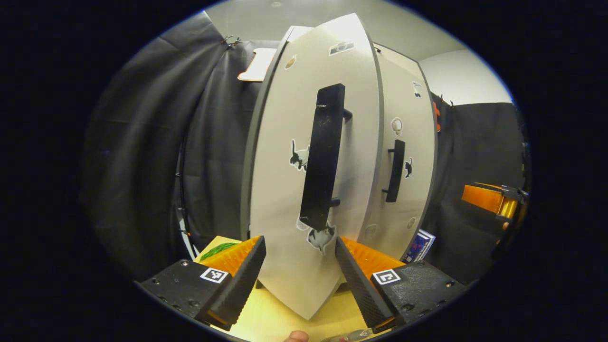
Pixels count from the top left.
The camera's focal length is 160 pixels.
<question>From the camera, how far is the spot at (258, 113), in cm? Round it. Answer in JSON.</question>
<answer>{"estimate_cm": 28}</answer>
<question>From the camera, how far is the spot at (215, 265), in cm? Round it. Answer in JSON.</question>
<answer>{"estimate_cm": 7}</answer>
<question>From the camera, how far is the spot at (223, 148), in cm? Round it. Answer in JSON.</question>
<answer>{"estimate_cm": 62}</answer>
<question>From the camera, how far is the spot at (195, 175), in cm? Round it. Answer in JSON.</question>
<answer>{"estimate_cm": 57}</answer>
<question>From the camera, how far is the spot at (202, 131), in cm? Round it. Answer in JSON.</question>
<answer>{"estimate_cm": 56}</answer>
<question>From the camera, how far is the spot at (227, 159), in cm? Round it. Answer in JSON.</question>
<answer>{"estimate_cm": 63}</answer>
